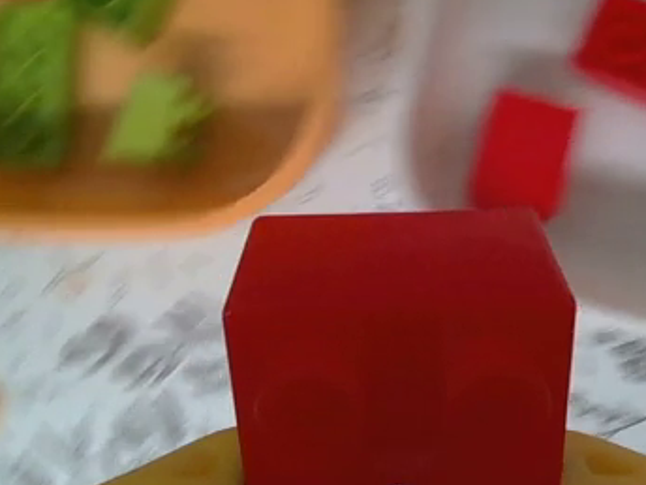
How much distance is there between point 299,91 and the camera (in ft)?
0.926

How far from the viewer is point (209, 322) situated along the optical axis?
0.290m

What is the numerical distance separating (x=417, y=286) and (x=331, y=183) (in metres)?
0.222

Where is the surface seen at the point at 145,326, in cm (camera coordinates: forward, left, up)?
(29.3, 6.8, -3.2)

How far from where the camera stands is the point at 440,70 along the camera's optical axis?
0.255m

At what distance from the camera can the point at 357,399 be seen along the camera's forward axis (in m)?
0.065

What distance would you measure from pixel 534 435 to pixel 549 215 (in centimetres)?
18.6

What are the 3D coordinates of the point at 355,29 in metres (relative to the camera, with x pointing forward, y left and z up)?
(0.285, -0.013, 0.084)

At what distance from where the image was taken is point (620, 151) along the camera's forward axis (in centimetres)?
26.5

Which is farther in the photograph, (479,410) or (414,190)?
(414,190)

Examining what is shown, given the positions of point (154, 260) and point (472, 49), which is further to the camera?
point (154, 260)

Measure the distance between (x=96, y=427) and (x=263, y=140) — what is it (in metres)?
0.127

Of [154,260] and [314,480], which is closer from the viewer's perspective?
[314,480]

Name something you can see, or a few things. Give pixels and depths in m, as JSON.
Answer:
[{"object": "glossy red brick", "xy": [400, 341], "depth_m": 0.063}]

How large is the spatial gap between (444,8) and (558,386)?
19.8 cm

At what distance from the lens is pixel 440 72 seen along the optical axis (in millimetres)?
255

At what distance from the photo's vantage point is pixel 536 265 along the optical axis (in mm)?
66

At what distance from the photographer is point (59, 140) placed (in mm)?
285
